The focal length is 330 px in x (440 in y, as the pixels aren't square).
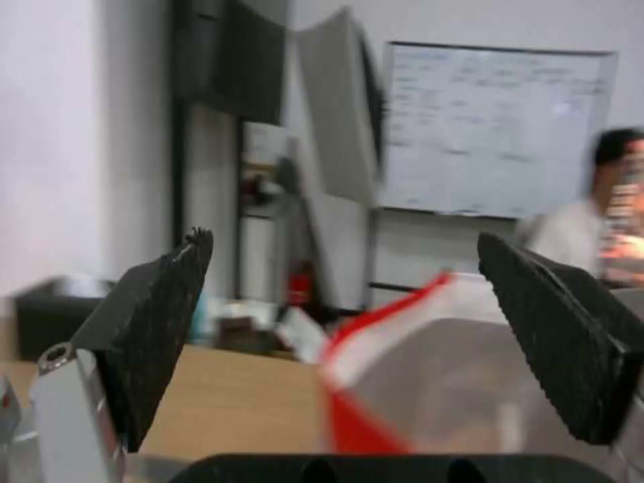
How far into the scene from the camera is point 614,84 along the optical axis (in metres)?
2.522

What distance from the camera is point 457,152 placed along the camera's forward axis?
2.644m

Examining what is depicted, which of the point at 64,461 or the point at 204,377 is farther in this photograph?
the point at 204,377

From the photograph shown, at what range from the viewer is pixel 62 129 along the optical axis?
671mm

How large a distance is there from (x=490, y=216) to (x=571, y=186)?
0.658m

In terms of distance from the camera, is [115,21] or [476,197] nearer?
[115,21]

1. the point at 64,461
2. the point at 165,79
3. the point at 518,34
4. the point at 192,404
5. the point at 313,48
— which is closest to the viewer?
the point at 64,461

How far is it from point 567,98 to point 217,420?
120.70 inches

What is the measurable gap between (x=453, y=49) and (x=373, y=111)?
1.494 m

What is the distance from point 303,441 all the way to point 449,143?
2493 millimetres

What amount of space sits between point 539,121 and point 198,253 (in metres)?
3.114

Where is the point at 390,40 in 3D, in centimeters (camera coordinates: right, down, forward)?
(56.7, -120.9, 268.6)

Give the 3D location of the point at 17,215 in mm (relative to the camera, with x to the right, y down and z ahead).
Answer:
(-661, -34, 707)

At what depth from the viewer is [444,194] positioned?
8.816 ft

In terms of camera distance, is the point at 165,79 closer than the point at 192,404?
No

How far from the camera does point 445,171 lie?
2.664 metres

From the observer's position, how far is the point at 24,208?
2.310 ft

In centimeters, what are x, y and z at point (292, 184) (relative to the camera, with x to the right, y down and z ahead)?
(-22.3, -30.5, 252.9)

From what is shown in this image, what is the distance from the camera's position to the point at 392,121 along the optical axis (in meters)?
2.631

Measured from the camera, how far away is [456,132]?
2.629m

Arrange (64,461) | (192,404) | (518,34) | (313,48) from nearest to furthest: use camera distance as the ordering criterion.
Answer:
(64,461) → (192,404) → (313,48) → (518,34)

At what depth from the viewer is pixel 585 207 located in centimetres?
163.6

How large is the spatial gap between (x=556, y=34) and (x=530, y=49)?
24.8cm
